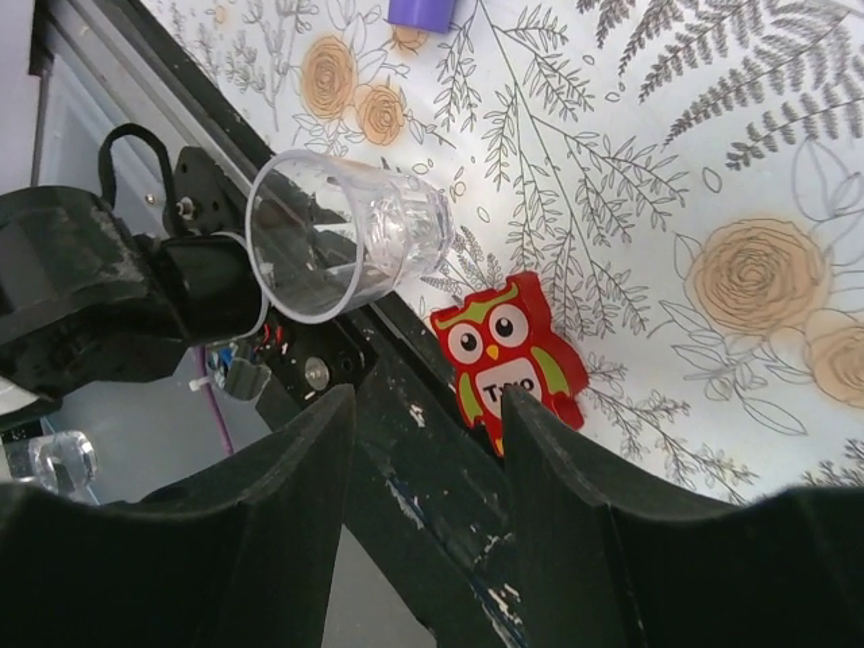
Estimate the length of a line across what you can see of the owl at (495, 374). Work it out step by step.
Actual size ≈ 5.2 cm
Edges: (456, 393), (565, 342)
Size in the image = √((565 - 456)² + (393 - 342)²) = 120 px
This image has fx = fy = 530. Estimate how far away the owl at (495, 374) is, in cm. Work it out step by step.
Depth = focal length × actual size / size in the image = 530 × 5.2 / 120 = 23.0 cm
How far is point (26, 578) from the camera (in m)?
0.035
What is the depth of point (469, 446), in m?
0.268
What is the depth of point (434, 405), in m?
0.277
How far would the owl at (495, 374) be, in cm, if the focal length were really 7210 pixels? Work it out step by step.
Depth = focal length × actual size / size in the image = 7210 × 5.2 / 120 = 312.4 cm
